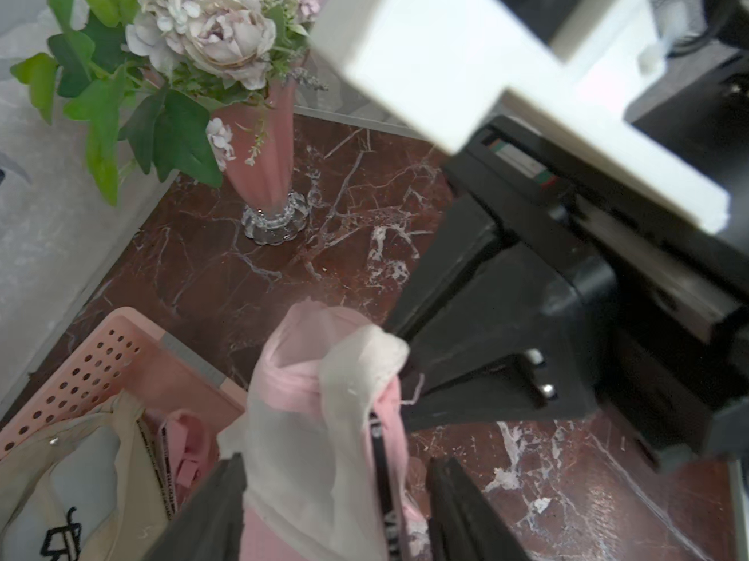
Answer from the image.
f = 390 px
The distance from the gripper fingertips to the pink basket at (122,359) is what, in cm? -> 40.4
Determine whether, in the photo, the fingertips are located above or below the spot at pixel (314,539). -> above
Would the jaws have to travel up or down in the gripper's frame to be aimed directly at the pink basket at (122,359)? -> down
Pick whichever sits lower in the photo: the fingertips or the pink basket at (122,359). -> the fingertips
